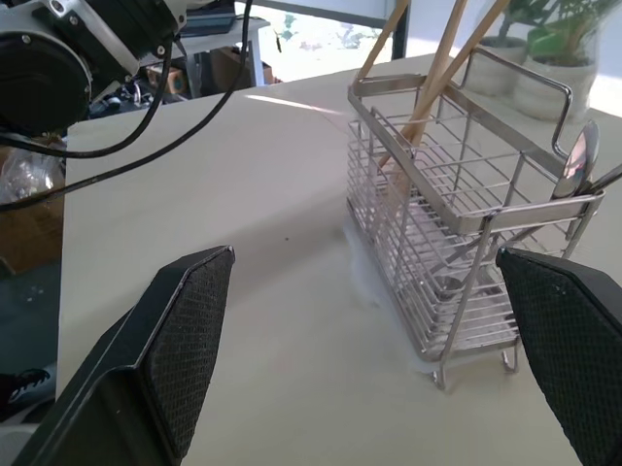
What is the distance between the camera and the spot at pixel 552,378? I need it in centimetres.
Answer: 7.7
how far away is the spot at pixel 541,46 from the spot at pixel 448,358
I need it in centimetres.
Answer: 55.0
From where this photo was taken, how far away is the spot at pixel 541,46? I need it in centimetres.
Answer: 57.8
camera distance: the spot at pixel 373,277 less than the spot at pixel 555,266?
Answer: No.
